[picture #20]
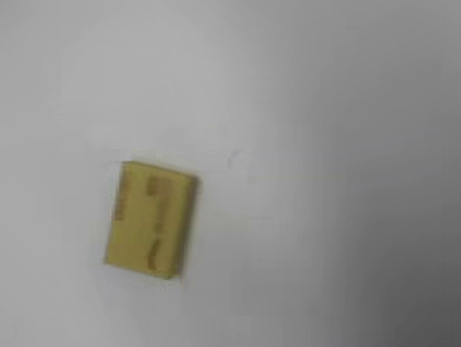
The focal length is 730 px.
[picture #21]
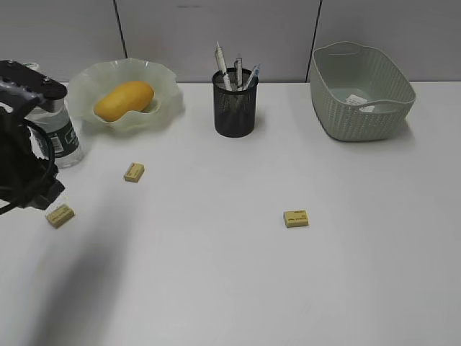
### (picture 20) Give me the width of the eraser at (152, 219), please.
~2.3 cm

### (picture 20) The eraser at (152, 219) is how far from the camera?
~21.3 cm

